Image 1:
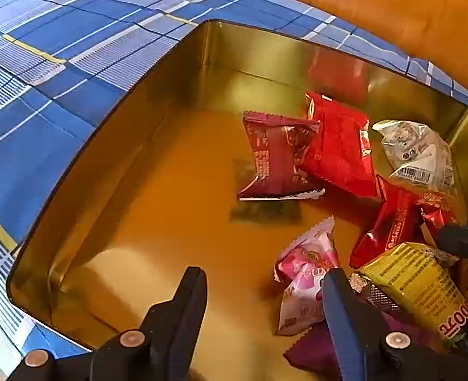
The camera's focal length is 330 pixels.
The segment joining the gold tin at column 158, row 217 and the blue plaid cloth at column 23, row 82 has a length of 8.3 inches.
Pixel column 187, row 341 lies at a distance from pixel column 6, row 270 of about 5.5 inches.
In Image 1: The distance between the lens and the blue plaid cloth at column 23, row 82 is 10.4 inches.
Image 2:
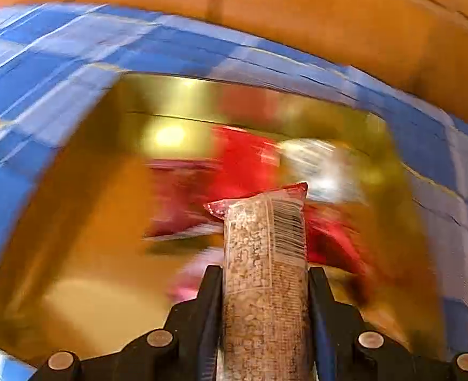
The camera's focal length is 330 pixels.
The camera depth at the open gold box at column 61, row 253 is 8.7 inches.
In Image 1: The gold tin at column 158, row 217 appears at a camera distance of 7.8 inches.
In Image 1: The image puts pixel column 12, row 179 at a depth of 7.7 inches.
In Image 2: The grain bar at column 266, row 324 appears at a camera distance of 3.6 inches.
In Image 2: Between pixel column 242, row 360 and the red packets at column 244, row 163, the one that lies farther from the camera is the red packets at column 244, row 163.
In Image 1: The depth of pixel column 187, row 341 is 3.4 inches.
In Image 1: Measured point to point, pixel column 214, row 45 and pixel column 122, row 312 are 9.4 inches apart.
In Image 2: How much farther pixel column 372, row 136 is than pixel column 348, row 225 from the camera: 3.0 inches.
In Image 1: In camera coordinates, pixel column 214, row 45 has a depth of 11.3 inches.
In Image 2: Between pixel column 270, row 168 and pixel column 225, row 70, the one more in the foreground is pixel column 270, row 168.
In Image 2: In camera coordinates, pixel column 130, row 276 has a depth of 8.7 inches.
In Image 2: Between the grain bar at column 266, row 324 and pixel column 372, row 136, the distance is 10.7 inches.
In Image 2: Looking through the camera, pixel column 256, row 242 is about 4.3 inches away.
